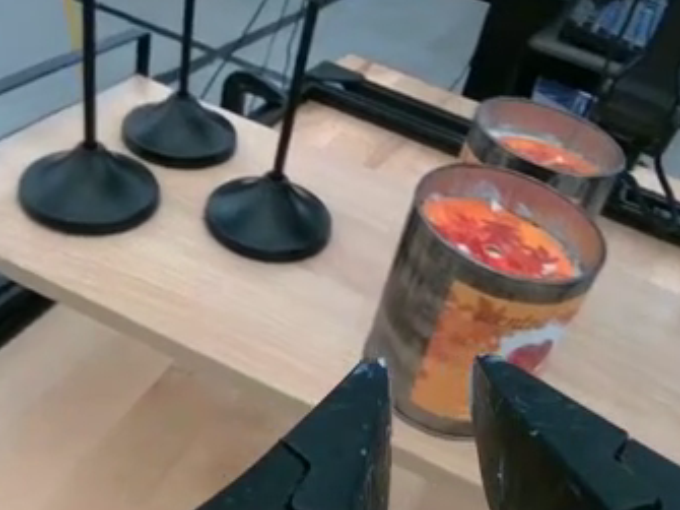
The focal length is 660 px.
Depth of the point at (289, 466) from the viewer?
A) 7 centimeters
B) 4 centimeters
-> A) 7 centimeters
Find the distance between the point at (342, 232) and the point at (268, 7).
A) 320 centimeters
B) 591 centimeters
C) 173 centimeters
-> A) 320 centimeters
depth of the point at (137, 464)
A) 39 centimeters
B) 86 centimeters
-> A) 39 centimeters
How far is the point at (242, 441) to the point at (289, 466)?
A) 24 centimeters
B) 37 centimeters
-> B) 37 centimeters
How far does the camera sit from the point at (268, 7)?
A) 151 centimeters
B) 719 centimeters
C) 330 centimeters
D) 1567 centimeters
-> C) 330 centimeters
